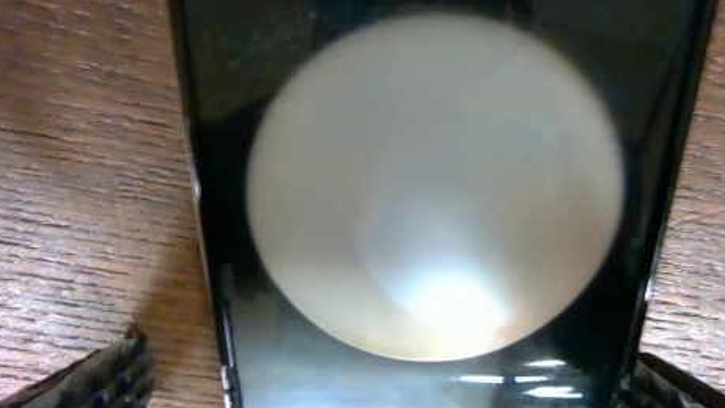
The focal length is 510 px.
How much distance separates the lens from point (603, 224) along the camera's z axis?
0.080 m

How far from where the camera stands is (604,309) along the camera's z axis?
8.8 cm

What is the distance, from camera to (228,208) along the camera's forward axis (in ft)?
0.279

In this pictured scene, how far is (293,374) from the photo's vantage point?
0.097 meters

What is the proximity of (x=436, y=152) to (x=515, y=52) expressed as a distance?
1.8 cm

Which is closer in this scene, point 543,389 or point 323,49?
point 323,49

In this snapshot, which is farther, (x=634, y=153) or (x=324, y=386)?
(x=324, y=386)

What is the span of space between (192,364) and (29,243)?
0.036 metres

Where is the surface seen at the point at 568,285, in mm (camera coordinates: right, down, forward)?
(35, 14, 84)

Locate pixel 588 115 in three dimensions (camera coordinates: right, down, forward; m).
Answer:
(0.034, -0.013, 0.074)

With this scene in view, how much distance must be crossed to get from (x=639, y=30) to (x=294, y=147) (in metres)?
0.054

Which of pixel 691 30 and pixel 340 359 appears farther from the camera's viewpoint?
pixel 340 359

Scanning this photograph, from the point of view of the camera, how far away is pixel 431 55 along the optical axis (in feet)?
0.239

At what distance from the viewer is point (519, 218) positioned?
0.259 ft

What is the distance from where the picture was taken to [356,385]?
0.096 meters

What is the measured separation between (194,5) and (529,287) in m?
0.068

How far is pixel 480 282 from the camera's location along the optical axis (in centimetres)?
8.3

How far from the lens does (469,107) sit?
0.074 meters

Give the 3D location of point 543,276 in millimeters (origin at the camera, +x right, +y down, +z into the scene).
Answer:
(30, 12, 83)

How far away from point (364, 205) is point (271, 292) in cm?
2.4

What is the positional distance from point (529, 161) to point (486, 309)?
26mm
